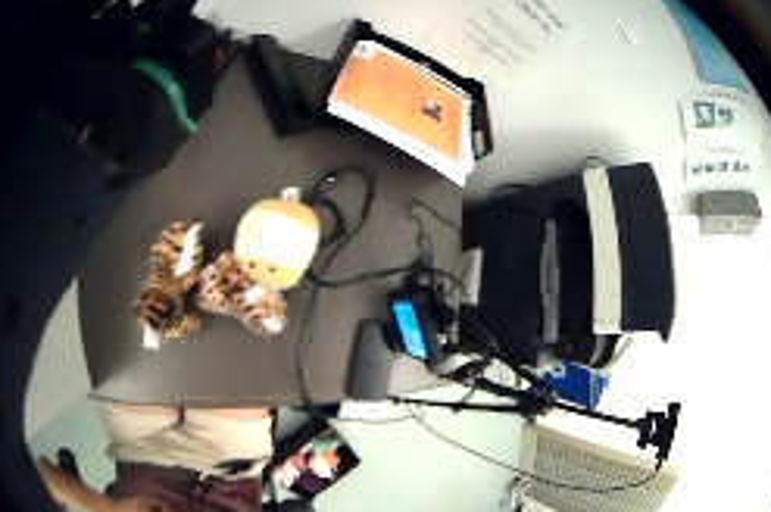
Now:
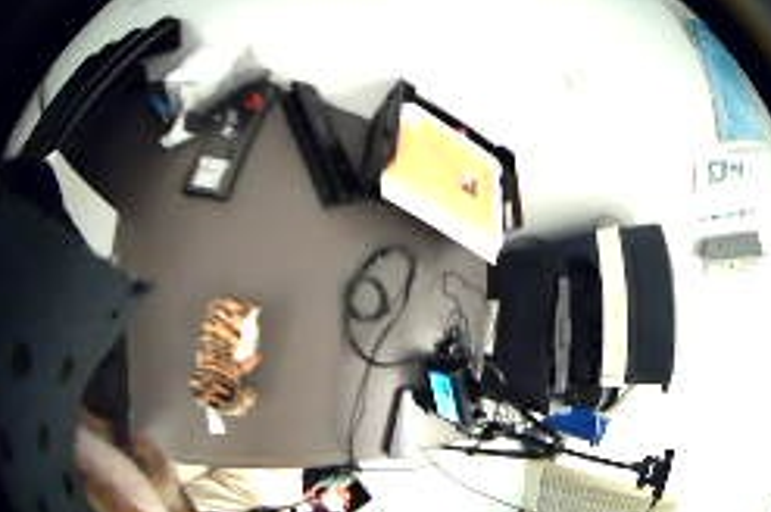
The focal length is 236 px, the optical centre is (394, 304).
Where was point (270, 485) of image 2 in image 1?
[237, 435]
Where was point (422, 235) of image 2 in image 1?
[385, 166]
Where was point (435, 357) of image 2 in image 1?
[402, 289]
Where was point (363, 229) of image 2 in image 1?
[319, 156]
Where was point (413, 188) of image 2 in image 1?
[365, 108]
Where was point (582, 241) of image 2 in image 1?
[567, 184]
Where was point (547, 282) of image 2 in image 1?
[533, 227]
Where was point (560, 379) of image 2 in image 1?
[549, 328]
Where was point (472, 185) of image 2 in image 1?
[436, 110]
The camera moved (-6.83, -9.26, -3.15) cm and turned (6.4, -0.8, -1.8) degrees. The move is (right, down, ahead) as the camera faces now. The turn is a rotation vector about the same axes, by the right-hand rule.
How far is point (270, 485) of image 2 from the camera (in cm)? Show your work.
Same point in image 1: (237, 435)
Lens distortion: too large to triangulate
Depth by eye ≈ 40.4 cm
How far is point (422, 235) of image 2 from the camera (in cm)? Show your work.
Same point in image 1: (385, 166)
Lens distortion: too large to triangulate
Depth by eye ≈ 51.5 cm
